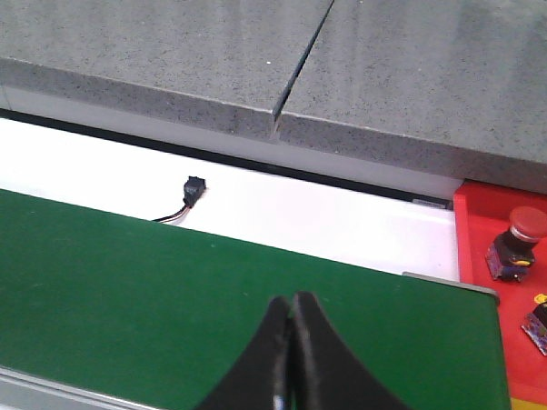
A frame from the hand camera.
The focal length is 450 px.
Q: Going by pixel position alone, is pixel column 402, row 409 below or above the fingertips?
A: Below
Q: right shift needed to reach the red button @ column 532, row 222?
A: Yes
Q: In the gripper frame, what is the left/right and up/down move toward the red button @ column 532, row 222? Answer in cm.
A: right 21.9, then down 8.7
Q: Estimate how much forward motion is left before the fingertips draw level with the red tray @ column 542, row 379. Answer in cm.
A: 21.3
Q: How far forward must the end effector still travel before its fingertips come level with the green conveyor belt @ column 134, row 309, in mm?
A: 184
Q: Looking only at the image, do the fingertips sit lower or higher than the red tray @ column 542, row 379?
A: Higher
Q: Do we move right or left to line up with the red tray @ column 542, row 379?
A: right
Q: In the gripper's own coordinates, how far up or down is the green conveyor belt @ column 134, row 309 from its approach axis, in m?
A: down 0.114
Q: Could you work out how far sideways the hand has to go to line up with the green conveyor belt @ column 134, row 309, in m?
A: left 0.117
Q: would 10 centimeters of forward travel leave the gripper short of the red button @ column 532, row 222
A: Yes
